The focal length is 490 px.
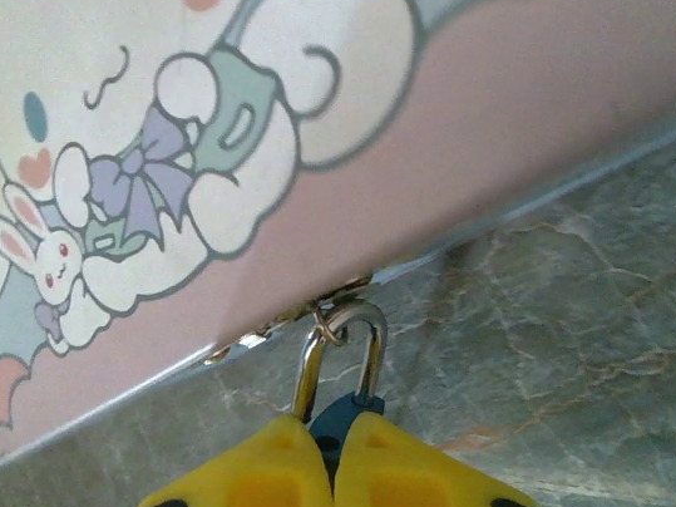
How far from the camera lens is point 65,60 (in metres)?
0.072

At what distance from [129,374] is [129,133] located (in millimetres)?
35

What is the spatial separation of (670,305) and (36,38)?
0.124 m

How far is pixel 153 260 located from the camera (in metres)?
0.067

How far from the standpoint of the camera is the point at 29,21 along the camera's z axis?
0.245ft

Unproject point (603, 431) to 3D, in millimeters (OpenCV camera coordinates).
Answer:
(59, 39, 107)

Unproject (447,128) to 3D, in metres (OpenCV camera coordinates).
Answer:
(0.010, -0.012, 0.045)

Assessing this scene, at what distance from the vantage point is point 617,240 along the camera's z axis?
4.05 inches

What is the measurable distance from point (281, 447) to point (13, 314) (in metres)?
0.052

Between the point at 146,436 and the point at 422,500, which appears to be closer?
the point at 422,500

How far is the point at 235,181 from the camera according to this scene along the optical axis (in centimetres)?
5.8

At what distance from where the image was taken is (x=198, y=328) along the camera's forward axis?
0.213ft

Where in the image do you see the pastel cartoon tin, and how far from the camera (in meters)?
(181,126), 0.062 meters

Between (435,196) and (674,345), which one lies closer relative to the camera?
(435,196)

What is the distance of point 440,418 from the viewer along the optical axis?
0.127 meters

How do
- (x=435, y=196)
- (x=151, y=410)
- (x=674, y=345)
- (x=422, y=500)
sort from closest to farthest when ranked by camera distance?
(x=435, y=196) → (x=422, y=500) → (x=674, y=345) → (x=151, y=410)

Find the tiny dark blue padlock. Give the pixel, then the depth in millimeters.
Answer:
(343, 416), 95 millimeters

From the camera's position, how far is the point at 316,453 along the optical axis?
0.073m

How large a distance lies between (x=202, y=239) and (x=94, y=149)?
0.024 meters
